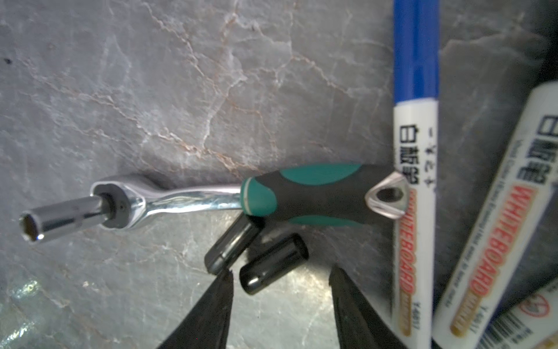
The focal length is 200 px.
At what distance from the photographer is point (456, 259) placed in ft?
0.28

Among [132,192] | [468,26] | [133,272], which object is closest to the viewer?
[468,26]

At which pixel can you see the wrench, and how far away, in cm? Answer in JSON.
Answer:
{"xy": [193, 196], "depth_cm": 9.6}

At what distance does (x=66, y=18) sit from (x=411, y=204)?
0.632 feet

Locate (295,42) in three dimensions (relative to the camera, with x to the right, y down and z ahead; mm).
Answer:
(6, -51, 85)

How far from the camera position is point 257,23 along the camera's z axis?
0.285 feet

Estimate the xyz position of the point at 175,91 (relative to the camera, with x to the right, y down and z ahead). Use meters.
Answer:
(-0.055, -0.037, 0.100)

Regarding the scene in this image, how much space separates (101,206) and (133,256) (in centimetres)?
4.4

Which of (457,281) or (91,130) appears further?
(91,130)

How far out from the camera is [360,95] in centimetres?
8.2

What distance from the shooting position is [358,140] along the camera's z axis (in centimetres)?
8.5

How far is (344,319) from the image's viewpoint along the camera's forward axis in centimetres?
8.0

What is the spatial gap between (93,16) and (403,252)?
7.27 inches

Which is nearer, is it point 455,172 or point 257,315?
point 455,172

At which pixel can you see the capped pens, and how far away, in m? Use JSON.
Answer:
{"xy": [415, 211], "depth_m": 0.073}

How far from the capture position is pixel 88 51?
10.8 centimetres

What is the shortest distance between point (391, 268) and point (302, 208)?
0.173 feet

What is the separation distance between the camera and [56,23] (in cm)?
11.0

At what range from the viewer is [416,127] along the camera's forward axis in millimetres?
69
